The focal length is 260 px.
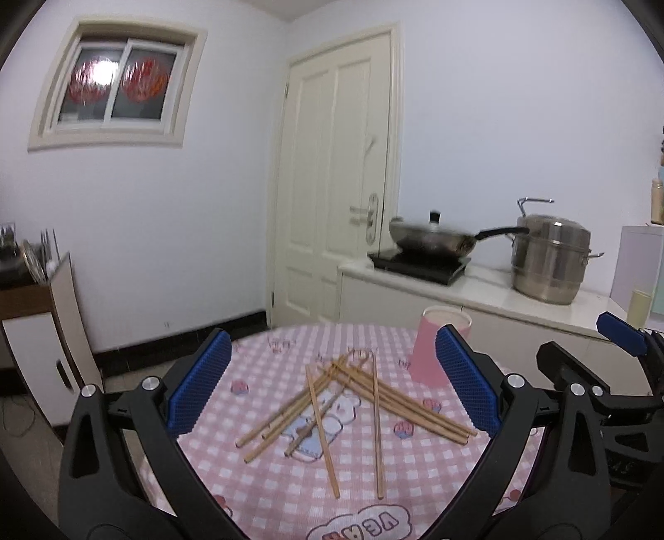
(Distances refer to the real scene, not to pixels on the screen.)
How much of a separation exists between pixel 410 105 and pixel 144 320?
1880mm

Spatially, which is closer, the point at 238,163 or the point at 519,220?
the point at 519,220

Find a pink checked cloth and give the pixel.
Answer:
[274, 478]

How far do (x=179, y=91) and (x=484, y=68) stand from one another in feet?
5.478

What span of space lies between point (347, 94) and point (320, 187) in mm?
578

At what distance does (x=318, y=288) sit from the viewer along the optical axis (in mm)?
1558

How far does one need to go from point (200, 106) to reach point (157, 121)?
0.290 meters

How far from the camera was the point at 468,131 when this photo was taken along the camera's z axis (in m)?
0.902

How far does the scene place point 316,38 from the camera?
133.1 centimetres

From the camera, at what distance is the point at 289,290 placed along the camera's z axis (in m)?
1.733

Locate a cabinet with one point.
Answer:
(46,341)

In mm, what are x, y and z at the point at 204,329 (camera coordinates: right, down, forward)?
(-879, 495, 1533)

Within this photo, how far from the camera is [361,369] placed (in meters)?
0.380

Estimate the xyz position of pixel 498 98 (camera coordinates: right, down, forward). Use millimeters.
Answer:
(705, -676, 779)

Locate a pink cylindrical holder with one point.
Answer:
[432,353]

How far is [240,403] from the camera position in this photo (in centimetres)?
28.2

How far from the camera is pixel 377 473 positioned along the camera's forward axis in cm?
19.2

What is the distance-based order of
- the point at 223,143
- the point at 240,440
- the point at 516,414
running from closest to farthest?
1. the point at 516,414
2. the point at 240,440
3. the point at 223,143

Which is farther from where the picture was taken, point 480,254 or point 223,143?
point 223,143

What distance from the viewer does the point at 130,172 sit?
3.350 ft
